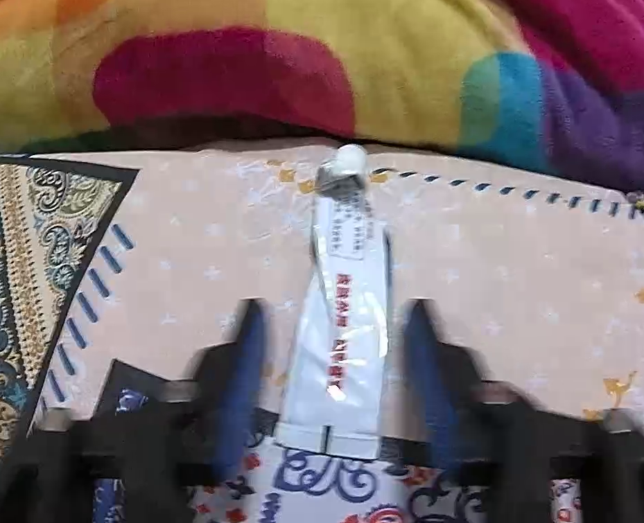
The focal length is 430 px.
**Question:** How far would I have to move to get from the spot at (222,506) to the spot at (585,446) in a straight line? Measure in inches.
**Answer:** That's roughly 3.7 inches.

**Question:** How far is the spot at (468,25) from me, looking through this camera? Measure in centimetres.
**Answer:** Roughly 18.2 centimetres.

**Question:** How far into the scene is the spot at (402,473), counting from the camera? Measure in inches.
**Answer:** The depth is 4.2 inches.

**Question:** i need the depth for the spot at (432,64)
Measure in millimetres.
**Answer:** Somewhere near 183 millimetres.

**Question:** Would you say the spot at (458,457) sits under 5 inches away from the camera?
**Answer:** Yes

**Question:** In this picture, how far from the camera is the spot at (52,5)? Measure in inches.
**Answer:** Its depth is about 6.9 inches.

